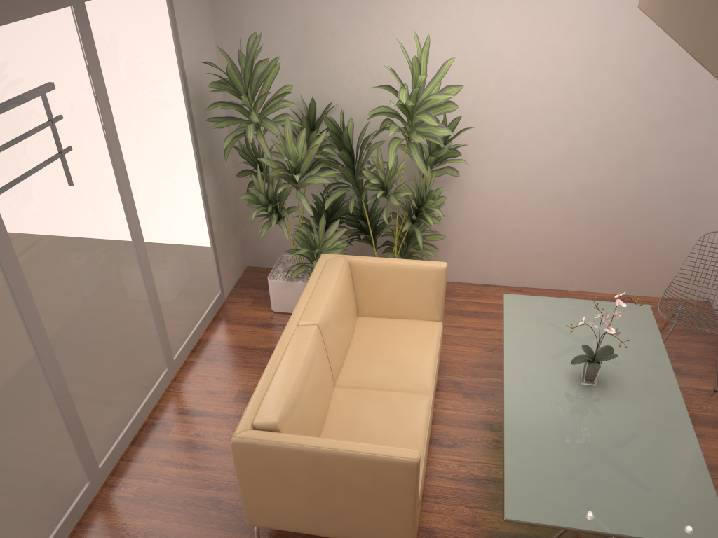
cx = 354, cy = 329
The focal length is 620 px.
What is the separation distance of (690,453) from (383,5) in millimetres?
3402

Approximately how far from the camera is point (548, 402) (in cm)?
329

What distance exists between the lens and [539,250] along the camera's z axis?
5.07 metres

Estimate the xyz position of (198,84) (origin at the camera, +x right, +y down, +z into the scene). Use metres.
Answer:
(-1.11, -1.74, 4.40)

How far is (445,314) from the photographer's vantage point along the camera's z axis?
4992 mm

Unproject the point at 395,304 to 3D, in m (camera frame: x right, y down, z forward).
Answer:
(0.28, -0.17, 4.22)

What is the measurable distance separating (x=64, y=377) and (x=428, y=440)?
1.93 meters

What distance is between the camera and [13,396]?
2834 mm

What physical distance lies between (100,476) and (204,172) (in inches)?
90.8

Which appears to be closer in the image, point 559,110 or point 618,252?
point 559,110

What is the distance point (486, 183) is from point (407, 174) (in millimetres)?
623

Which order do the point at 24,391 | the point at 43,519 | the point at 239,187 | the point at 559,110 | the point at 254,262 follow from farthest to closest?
1. the point at 254,262
2. the point at 239,187
3. the point at 559,110
4. the point at 43,519
5. the point at 24,391

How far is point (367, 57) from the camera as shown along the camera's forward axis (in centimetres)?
446

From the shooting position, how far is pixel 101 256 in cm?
341

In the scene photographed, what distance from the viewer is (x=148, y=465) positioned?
3.75m

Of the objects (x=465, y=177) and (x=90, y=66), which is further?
(x=465, y=177)

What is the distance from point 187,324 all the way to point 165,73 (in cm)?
172

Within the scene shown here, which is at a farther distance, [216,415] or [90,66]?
[216,415]

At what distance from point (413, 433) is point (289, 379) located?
747mm

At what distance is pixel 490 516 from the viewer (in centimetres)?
338

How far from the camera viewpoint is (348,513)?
2.95 meters

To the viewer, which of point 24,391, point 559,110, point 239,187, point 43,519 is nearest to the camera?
point 24,391

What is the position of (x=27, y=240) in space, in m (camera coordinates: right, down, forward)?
(-1.50, -0.41, 2.83)
